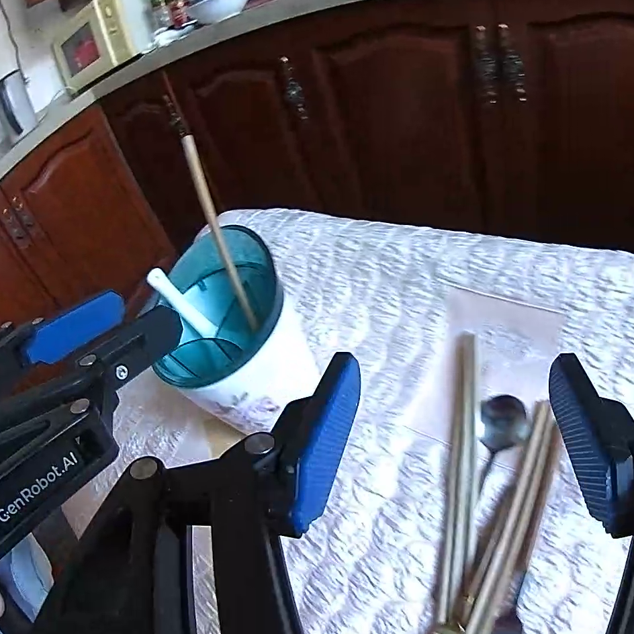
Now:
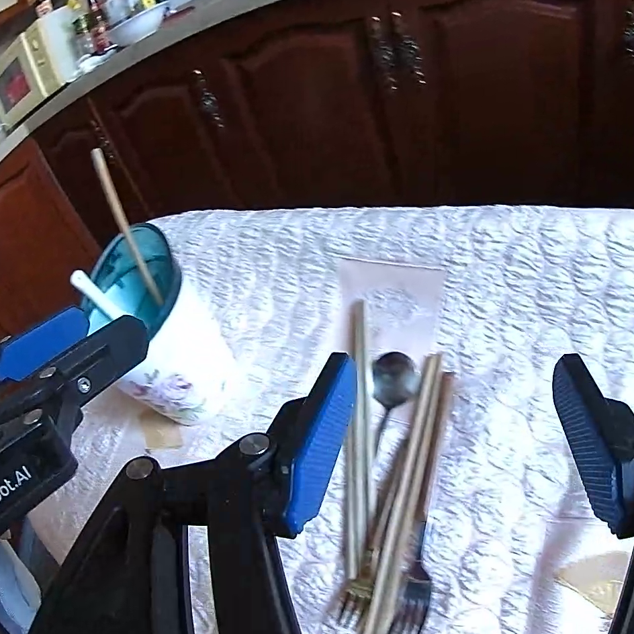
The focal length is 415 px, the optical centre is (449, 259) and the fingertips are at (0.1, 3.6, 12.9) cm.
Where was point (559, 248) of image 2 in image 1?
out of view
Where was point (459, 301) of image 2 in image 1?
[575, 348]
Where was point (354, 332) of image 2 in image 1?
[463, 367]
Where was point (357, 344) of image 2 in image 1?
[466, 382]
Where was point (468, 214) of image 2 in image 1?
[592, 258]
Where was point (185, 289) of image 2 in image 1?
[286, 307]
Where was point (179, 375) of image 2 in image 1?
[268, 398]
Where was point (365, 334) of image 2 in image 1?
[475, 372]
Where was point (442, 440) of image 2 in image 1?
[549, 490]
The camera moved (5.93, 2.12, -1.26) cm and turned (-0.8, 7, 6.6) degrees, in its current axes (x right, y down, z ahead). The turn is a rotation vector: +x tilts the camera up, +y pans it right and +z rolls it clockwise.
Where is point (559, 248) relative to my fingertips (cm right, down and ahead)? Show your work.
In image 1: out of view, so can't triangulate
Estimated depth ≈ 32.1 cm
Right of the camera ≈ 8.8 cm
Down from the camera ≈ -0.9 cm
Offset = (right, down, depth) - fingertips = (8.8, -0.9, 32.1) - (0.1, 3.6, 12.9) = (8.7, -4.5, 19.2) cm
Is that point where the fingertips would close? no
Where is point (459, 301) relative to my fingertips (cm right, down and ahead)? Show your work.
In image 1: (575, 348)
Lens distortion: too large to triangulate
Estimated depth ≈ 33.2 cm
Right of the camera = (x - centre x) × depth / focal length = (459 - 449) × 33.2 / 415 = 0.8 cm
Down from the camera = (y - centre y) × depth / focal length = (301 - 259) × 33.2 / 415 = 3.4 cm
Offset = (right, down, depth) - fingertips = (0.8, 3.4, 33.2) - (0.1, 3.6, 12.9) = (0.7, -0.2, 20.3) cm
Is that point where the fingertips would close? no
